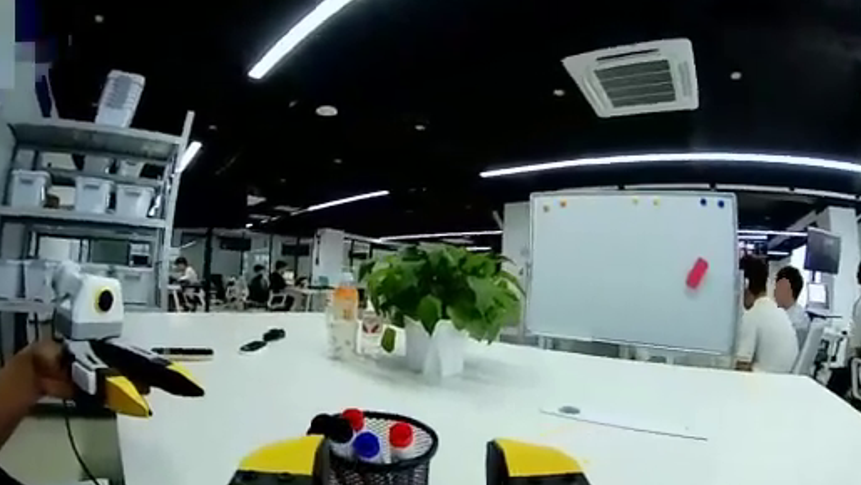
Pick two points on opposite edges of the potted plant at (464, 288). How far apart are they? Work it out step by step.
Real size ≈ 28.4 cm
Endpoints: (396, 325), (503, 268)
Size in the image = sqrt((503 - 396)^2 + (325 - 268)^2) = 121 px
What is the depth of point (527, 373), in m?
0.807
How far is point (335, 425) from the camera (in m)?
0.188
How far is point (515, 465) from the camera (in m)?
0.093
